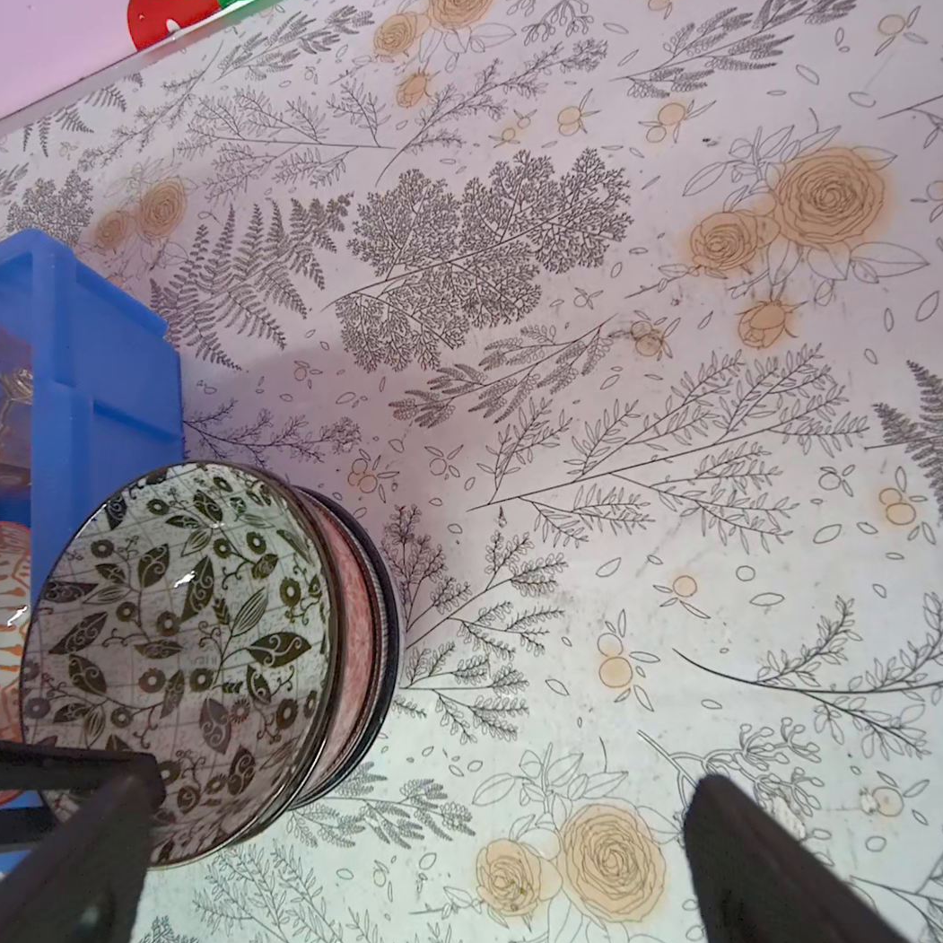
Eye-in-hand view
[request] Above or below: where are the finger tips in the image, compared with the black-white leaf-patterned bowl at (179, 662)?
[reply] below
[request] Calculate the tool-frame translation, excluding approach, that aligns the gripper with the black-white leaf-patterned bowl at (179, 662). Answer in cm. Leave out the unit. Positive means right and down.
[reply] (-9.3, 8.5)
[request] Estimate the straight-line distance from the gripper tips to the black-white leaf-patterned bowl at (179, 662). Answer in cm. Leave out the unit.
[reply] 17.5
